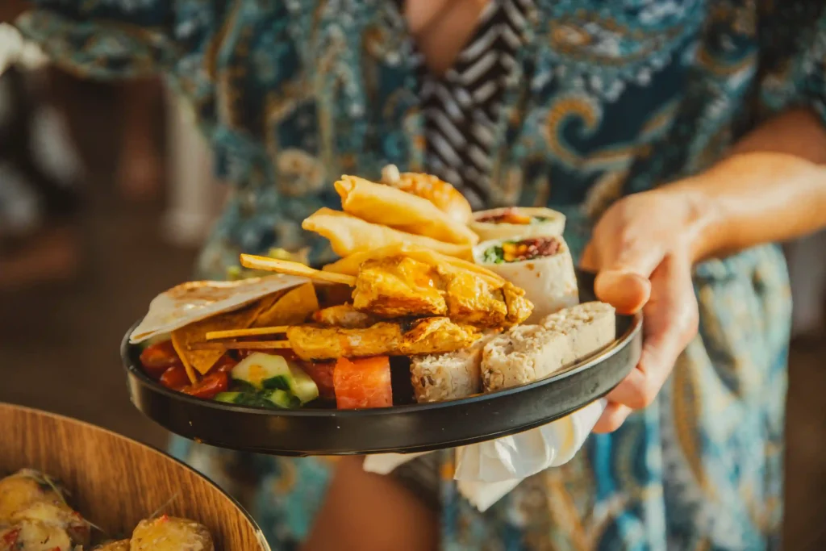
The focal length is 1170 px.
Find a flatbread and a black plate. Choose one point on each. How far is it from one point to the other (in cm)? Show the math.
Flatbread: pixel (205, 302), depth ≈ 60.2 cm
Black plate: pixel (398, 417), depth ≈ 50.4 cm
Gap in the image plane ≈ 11.1 cm
Depth gap = 60.2 − 50.4 = 9.8 cm
Total distance = √(gap in the image plane² + depth gap²) = √(11.1² + 9.8²) = 14.8 cm
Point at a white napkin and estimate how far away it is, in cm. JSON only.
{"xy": [509, 456], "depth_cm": 59.6}
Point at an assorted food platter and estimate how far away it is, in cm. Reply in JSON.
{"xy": [385, 335], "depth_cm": 56.7}
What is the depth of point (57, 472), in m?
0.531
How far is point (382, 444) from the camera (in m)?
0.507
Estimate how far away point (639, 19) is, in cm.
79.7
